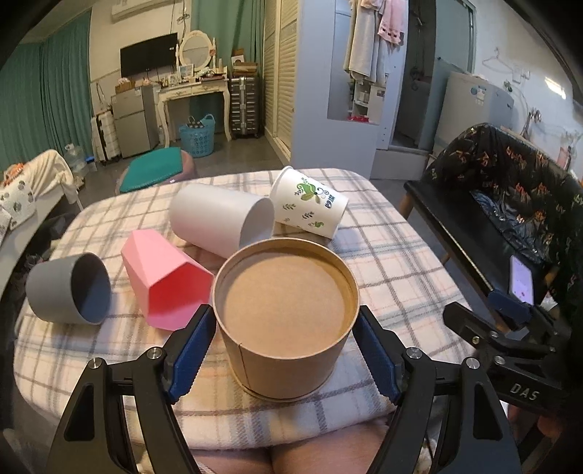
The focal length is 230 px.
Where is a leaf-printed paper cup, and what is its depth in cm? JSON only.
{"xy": [309, 207], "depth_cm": 23.5}
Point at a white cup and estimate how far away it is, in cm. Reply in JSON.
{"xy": [222, 224], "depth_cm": 19.4}
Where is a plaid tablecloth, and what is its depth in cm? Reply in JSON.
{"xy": [394, 270], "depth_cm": 23.2}
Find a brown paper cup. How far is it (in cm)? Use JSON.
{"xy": [286, 321], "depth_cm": 10.3}
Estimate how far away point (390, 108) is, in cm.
117.7
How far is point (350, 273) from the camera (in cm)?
11.5
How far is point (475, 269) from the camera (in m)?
0.326
